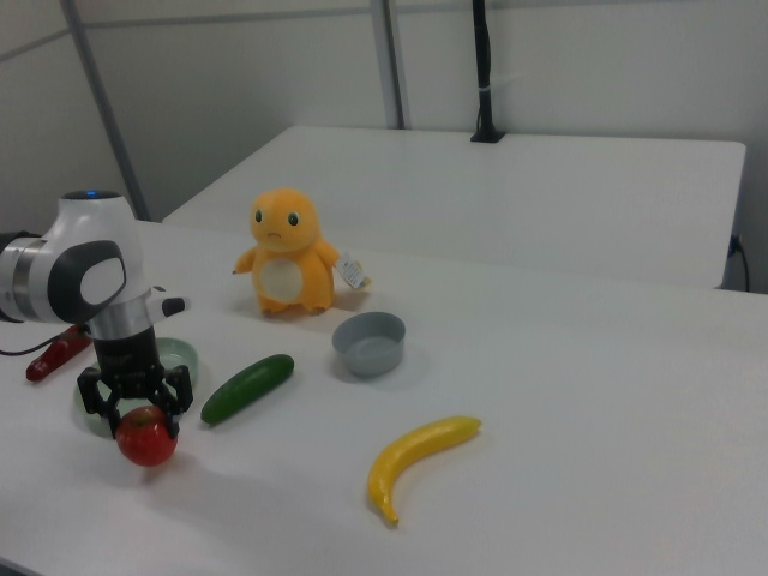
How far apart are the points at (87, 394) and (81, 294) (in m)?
0.238
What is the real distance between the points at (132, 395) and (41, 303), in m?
0.233
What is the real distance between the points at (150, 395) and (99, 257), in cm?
23.5
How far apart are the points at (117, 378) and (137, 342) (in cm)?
7.6
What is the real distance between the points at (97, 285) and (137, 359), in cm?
15.2
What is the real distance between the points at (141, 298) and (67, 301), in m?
0.128
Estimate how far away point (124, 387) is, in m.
0.968
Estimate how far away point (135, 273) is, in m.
0.900
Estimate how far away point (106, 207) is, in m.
0.848
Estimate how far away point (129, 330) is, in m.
0.908
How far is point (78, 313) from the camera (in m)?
0.804
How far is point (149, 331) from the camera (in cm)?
94.5
